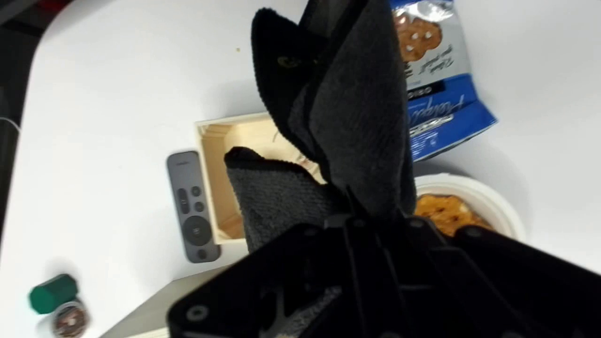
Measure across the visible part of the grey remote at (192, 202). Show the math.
Actual size ≈ 14.1 cm
Opposite edges: (182, 152), (204, 262)
Apparent size = √((204 − 182)² + (262 − 152)²) = 112 px
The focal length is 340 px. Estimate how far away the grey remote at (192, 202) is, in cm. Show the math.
Distance = focal length × actual size / apparent size = 340 × 14.1 / 112 = 42.8 cm
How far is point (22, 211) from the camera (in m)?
0.487
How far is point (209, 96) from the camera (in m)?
0.416
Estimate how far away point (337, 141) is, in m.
0.139
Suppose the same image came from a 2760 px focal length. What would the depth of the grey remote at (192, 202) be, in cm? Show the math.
Distance = focal length × actual size / apparent size = 2760 × 14.1 / 112 = 347.5 cm
